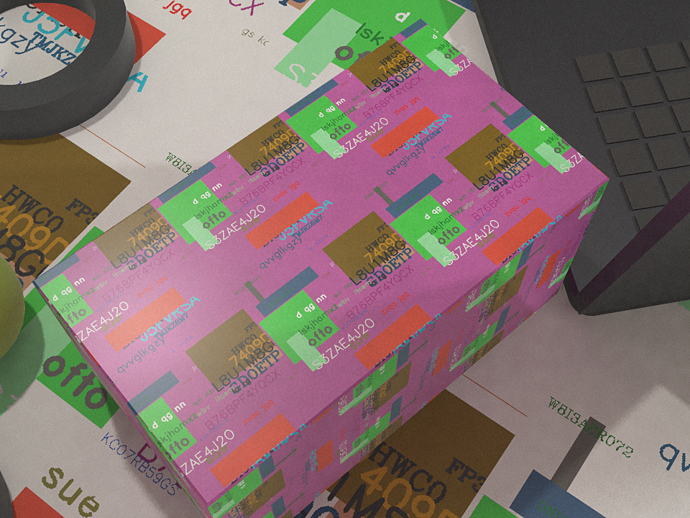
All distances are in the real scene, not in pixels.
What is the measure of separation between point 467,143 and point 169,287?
121 millimetres

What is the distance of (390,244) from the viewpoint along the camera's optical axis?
32.4 centimetres

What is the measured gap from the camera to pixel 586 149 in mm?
445

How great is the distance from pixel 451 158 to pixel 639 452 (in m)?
0.153

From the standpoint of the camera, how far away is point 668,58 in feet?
1.541

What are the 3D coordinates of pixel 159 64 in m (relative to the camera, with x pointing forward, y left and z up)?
(0.486, 0.097, 0.102)

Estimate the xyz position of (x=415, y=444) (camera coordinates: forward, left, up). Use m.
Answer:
(0.389, -0.030, -0.078)

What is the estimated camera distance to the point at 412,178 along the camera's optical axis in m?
0.336

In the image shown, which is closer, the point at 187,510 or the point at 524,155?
the point at 524,155

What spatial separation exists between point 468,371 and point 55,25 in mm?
289

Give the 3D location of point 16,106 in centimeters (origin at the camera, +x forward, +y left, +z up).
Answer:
(44.3, 15.8, 7.3)

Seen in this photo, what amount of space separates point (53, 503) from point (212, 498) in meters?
0.127

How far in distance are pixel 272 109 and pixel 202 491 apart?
23.9 cm

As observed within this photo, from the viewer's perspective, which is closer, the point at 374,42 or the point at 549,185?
the point at 549,185

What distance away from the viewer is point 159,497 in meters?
0.379

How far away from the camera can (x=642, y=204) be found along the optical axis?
16.89 inches

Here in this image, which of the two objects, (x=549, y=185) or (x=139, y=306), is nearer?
(x=139, y=306)

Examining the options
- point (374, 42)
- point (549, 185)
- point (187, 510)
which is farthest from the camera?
point (374, 42)

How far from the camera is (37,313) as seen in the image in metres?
0.418

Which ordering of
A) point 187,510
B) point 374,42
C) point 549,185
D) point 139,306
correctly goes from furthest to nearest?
point 374,42, point 187,510, point 549,185, point 139,306

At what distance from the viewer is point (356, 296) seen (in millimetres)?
314

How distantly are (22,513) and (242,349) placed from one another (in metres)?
0.141

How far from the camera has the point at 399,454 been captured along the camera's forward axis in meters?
0.387
